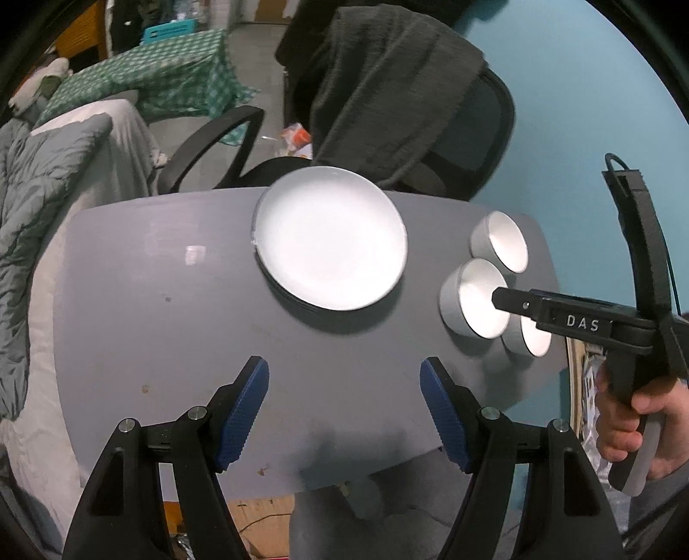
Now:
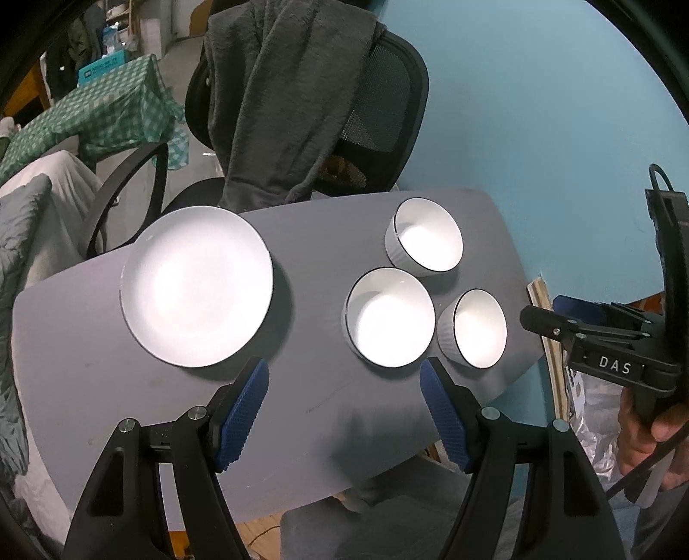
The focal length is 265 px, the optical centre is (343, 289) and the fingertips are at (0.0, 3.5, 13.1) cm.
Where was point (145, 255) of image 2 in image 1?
[279, 199]
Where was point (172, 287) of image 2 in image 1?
[300, 236]
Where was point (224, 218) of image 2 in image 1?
[363, 186]
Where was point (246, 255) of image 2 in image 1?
[383, 225]
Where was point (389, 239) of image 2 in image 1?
[476, 238]
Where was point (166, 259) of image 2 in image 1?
[298, 209]
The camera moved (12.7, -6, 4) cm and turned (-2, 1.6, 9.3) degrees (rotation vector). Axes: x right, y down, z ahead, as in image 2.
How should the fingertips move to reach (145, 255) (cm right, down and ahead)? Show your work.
Match in image 1: (279, 199)
Lens distortion: too large to triangulate
Depth ≈ 23.5 cm
Right of the camera ≈ -22.2 cm
Down from the camera ≈ -3.8 cm
Offset = (right, down, depth) - fingertips = (-22.2, -3.8, 23.5) - (0.0, 3.5, 13.1) = (-22.2, -7.3, 10.4) cm
Is that point where the fingertips would close? no
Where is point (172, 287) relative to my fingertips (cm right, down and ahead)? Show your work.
Match in image 1: (300, 236)
Lens distortion: too large to triangulate
Depth ≈ 25.7 cm
Right of the camera ≈ -19.5 cm
Down from the camera ≈ -0.3 cm
Offset = (right, down, depth) - fingertips = (-19.5, -0.3, 25.7) - (0.0, 3.5, 13.1) = (-19.5, -3.8, 12.6) cm
Is that point where the fingertips would close? no
